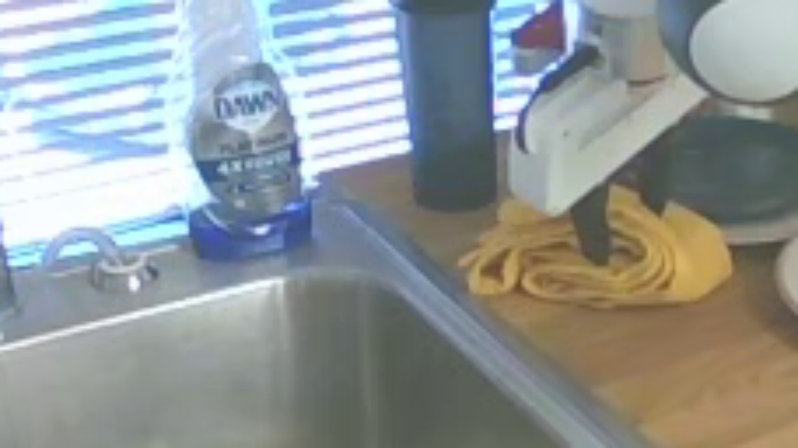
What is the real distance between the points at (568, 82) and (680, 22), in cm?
13.9
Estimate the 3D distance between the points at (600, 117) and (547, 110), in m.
0.044
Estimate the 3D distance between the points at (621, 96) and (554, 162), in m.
0.063
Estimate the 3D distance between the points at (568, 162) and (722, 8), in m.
0.191
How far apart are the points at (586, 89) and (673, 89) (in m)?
0.091
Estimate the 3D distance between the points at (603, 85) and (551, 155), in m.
0.054
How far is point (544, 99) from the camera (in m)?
0.823
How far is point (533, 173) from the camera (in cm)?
85.0
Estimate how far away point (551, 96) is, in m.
0.827
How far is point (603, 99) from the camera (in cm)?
84.5
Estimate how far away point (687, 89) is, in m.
0.922
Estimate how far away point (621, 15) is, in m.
0.812
